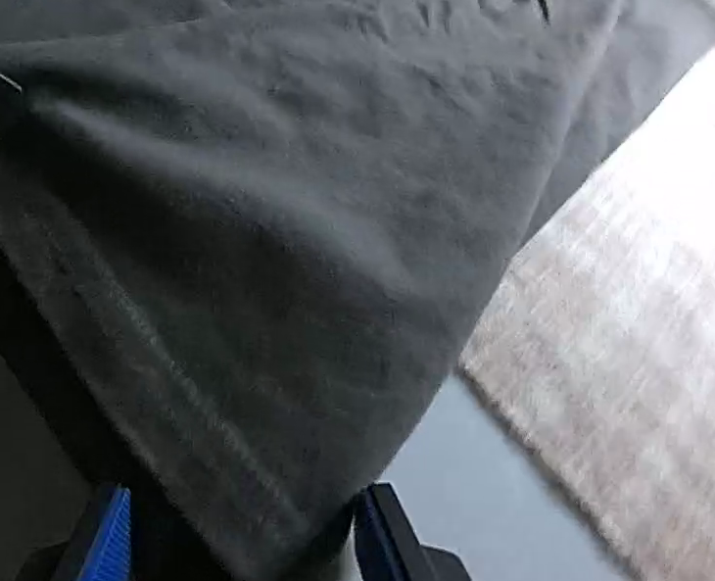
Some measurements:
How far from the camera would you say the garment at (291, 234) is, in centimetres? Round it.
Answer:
15 centimetres
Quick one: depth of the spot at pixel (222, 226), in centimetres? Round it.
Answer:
15 centimetres
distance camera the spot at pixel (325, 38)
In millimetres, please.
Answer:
218 millimetres
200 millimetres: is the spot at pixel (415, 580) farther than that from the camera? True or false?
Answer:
False
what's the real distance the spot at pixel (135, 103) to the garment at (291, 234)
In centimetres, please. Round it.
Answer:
7 centimetres
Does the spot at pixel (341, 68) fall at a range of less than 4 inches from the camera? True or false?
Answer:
False
